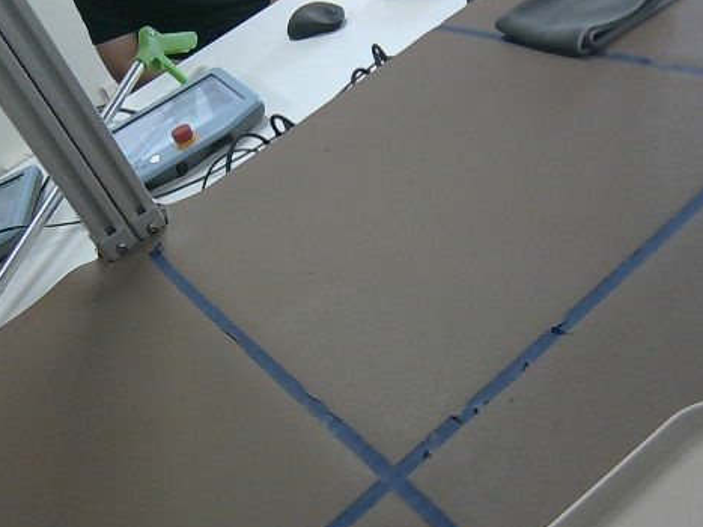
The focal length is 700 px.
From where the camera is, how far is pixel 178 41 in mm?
1216

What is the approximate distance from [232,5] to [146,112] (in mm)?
616

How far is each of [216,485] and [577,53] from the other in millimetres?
480

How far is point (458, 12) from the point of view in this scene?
803mm

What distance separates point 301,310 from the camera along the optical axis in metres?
0.495

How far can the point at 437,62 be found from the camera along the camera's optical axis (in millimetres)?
723

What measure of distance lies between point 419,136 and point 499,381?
0.296 metres

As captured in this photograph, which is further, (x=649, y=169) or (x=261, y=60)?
(x=261, y=60)

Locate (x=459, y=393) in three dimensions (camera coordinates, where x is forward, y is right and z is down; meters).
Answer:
(0.393, 0.061, 0.073)

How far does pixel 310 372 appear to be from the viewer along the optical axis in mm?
444

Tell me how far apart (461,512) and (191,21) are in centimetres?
151.0

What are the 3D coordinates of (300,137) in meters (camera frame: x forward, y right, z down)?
(0.702, -0.051, -0.125)

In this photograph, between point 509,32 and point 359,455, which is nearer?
point 359,455

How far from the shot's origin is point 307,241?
55.8cm

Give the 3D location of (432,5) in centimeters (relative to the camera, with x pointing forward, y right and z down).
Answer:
(111.9, 12.7, -40.5)

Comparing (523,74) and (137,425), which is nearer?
(137,425)

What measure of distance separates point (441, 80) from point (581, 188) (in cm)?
24.5

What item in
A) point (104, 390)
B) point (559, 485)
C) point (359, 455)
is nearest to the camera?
point (559, 485)

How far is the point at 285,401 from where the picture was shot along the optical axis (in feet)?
1.416

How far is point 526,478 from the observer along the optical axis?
0.340 m

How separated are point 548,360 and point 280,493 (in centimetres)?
16.5

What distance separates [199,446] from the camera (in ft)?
1.398

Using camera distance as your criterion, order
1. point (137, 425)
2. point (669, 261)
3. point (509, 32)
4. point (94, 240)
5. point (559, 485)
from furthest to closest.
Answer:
point (509, 32) → point (94, 240) → point (137, 425) → point (669, 261) → point (559, 485)
